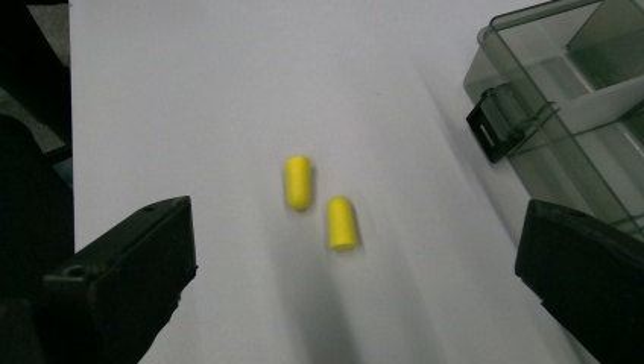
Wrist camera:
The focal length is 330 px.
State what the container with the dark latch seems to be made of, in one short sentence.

It seems to be made of clear, tinted plastic.

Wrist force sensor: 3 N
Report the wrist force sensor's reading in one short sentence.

The wrist force sensor reads 3 N.

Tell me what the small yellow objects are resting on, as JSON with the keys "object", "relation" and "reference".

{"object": "small yellow objects", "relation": "on", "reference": "pale surface"}

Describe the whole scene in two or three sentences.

Two small yellow pieces that look like foam earplugs lie on a pale, smooth surface. A see-through container with a black latch sits at the upper right, and dark gripper fingers show at the left and right edges.

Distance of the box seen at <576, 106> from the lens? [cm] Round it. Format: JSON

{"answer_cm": 13}

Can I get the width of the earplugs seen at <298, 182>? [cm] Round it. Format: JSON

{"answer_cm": 1}

